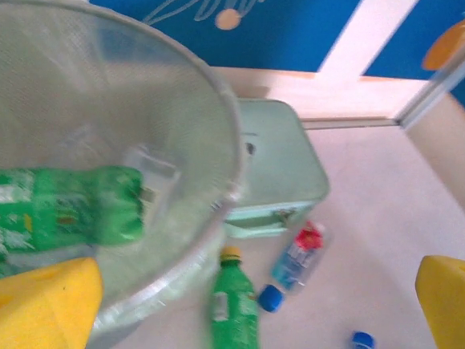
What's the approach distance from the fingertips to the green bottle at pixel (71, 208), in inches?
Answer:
4.1 inches ahead.
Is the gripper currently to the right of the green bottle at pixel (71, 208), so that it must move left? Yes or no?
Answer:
yes
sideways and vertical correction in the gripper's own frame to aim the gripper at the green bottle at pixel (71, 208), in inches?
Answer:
It's 4.9 inches to the left and 2.0 inches down in the gripper's frame.
